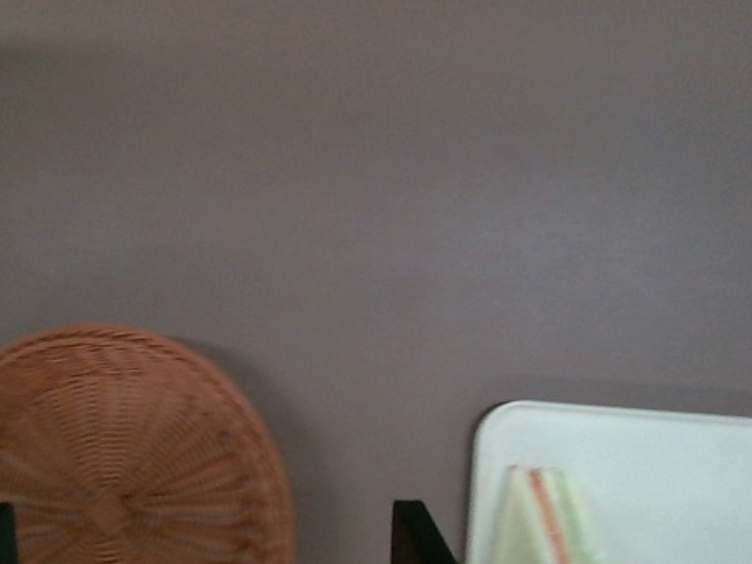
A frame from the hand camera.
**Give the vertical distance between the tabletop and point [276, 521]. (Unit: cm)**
5.3 cm

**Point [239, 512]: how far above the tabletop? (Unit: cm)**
1.8 cm

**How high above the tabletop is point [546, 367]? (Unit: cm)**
0.0 cm

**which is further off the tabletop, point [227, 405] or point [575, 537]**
point [227, 405]

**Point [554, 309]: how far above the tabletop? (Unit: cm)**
0.0 cm

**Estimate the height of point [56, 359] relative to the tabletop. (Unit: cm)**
3.5 cm

